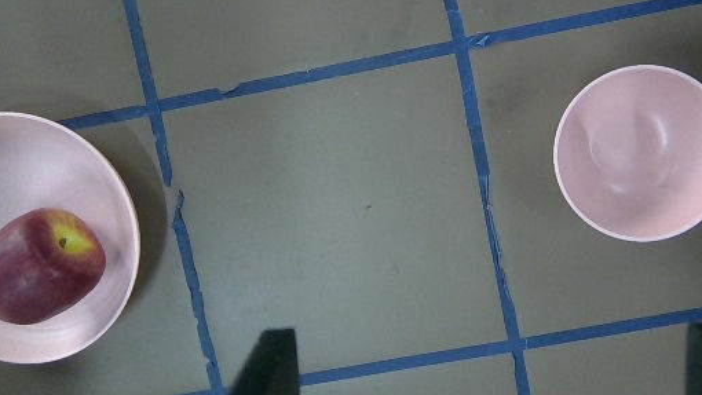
Question: How far past the fingertips, in the pointing direction, is the apple?
Answer: approx. 0.26 m

Question: How would you describe where the bowl near (644,142) is, relative to the fingers, on all three gripper axes?
Answer: right: 0.13 m / up: 0.00 m / forward: 0.31 m

Question: Estimate the left/right move needed to align the gripper with the apple.
Answer: left: 0.28 m

